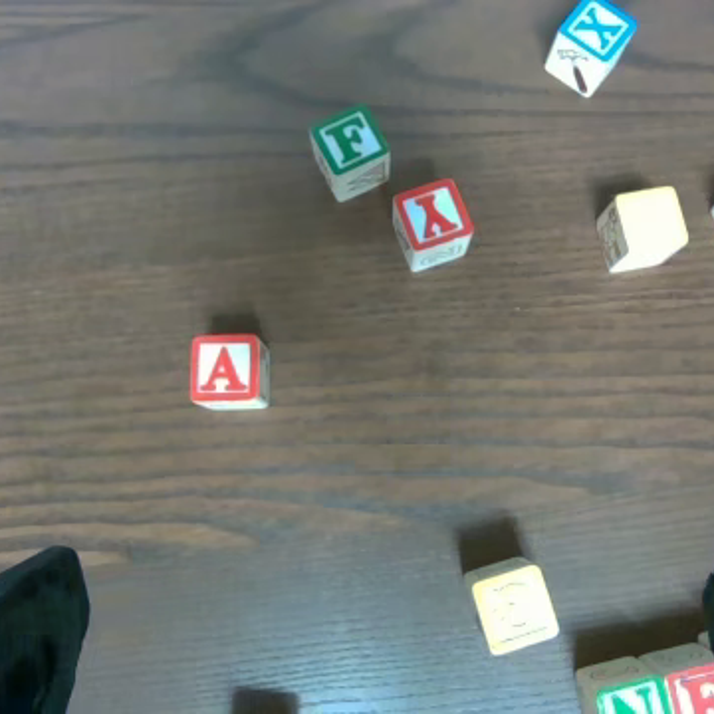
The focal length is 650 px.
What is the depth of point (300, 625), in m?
0.297
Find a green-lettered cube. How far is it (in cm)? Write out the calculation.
Pixel: (350, 141)
Edge pixels: (333, 116), (370, 188)
Size in pixels = sqrt((370 - 333)^2 + (188 - 116)^2) = 81 px
True size: about 3.9 cm
Distance from the camera = focal length * true size / size in pixels = 650 * 3.9 / 81 = 31.3 cm
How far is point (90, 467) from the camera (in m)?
0.309
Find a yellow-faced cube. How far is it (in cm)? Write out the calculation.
Pixel: (508, 584)
Edge pixels: (499, 564), (526, 645)
Size in pixels = sqrt((526 - 499)^2 + (645 - 564)^2) = 85 px
True size: about 3.4 cm
Distance from the camera = focal length * true size / size in pixels = 650 * 3.4 / 85 = 26.0 cm
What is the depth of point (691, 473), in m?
0.313
